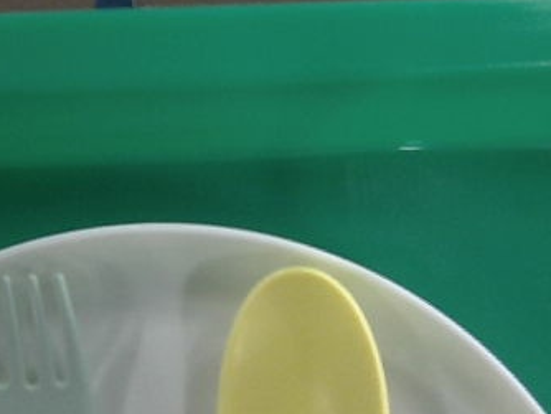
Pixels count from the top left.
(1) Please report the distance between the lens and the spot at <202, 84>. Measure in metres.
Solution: 0.140 m
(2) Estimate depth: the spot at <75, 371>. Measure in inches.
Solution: 6.0 in
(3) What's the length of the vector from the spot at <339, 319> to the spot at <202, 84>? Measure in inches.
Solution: 2.1 in
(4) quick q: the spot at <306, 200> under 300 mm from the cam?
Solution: yes
